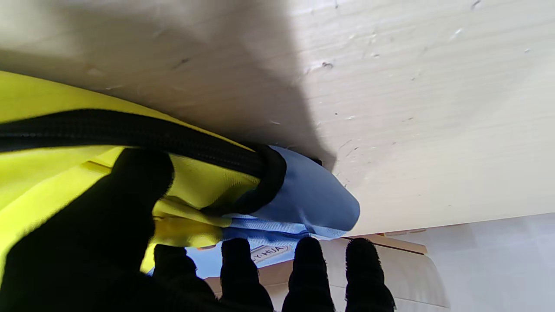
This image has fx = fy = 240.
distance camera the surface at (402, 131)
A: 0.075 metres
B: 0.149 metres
B
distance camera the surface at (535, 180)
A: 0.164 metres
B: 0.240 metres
B
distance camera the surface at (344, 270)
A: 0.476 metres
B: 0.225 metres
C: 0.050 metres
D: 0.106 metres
A
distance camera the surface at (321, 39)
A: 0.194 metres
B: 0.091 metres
B
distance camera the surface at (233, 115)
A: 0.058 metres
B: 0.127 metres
B
